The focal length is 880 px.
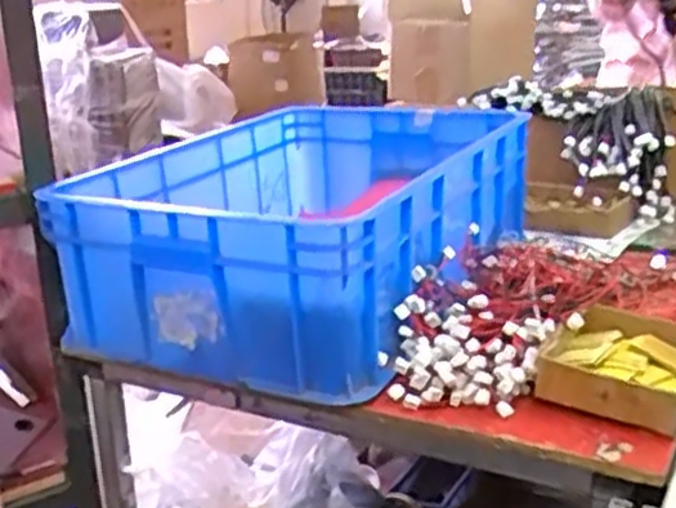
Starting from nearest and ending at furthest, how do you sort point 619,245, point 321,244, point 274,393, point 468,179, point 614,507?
point 614,507, point 321,244, point 274,393, point 468,179, point 619,245

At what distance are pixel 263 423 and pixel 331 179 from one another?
0.405 meters

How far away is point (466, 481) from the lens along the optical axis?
1.231m

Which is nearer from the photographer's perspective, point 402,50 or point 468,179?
point 468,179

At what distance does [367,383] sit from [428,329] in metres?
0.085

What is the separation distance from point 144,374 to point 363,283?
1.059 feet

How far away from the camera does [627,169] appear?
50.94 inches

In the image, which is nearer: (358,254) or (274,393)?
(358,254)

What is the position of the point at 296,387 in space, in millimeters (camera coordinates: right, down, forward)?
(-41, 133, 879)

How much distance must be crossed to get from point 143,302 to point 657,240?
2.431 feet

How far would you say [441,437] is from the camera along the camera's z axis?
0.857 metres

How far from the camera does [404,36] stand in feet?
5.201

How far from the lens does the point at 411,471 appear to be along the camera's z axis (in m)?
1.372

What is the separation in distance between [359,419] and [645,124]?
25.64 inches

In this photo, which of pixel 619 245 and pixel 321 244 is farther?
pixel 619 245

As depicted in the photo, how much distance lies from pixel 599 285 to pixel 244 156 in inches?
22.38

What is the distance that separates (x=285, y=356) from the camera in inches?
34.84

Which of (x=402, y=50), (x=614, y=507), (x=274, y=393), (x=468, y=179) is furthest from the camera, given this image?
(x=402, y=50)

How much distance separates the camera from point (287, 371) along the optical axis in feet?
2.912

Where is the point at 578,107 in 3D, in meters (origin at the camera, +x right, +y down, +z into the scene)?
(0.365, -0.222, 1.359)

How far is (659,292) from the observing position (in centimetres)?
109.9

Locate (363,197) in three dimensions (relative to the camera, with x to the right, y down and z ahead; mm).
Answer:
(40, -87, 1383)

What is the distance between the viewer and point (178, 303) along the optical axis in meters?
0.935
